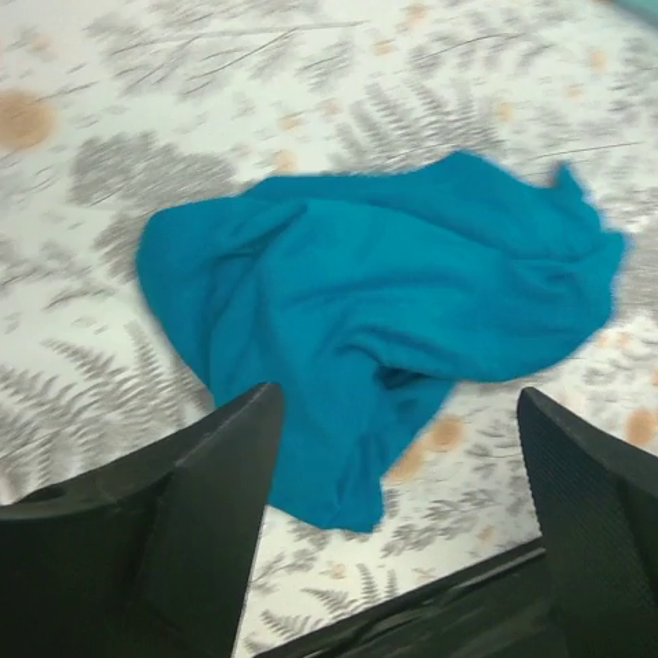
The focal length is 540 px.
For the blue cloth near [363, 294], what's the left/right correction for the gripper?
left: 2.3 centimetres

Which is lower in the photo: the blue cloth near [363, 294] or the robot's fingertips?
the robot's fingertips

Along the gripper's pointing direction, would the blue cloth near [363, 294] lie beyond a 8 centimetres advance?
yes

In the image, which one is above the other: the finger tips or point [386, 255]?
point [386, 255]

